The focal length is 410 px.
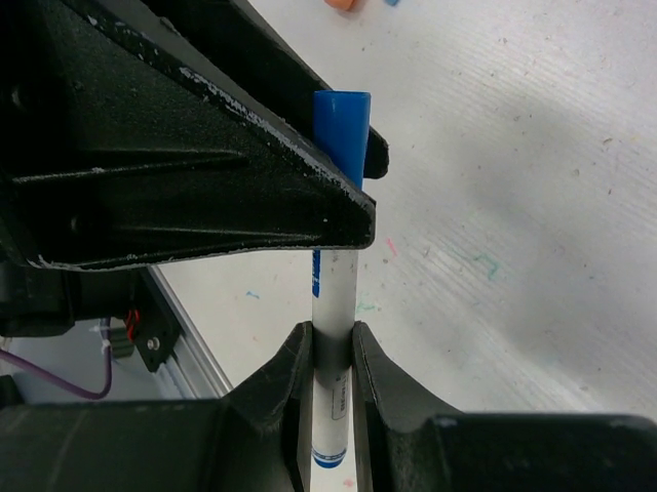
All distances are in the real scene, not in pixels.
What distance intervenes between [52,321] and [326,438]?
32.7cm

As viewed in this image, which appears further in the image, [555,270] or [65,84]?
[555,270]

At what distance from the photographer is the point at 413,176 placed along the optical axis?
25.0 cm

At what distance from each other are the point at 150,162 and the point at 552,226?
187 mm

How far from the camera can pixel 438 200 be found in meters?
0.239

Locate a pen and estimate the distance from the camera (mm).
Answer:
(334,297), 128 mm

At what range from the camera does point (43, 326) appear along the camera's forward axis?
354mm

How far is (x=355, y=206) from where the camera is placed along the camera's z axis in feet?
0.323

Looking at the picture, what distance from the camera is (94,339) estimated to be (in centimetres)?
53.3

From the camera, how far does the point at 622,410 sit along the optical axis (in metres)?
0.184

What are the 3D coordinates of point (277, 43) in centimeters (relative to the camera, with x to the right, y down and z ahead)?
(-1.8, -6.2, 11.9)

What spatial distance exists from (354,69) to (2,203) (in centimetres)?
23.8

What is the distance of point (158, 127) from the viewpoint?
90 mm

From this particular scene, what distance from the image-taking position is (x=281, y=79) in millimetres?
122

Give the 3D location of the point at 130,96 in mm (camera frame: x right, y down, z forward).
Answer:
(-45, -34, 87)

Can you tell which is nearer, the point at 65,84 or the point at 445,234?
the point at 65,84

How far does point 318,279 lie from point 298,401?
1.81 inches

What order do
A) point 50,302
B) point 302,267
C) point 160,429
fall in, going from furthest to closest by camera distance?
point 50,302 → point 302,267 → point 160,429
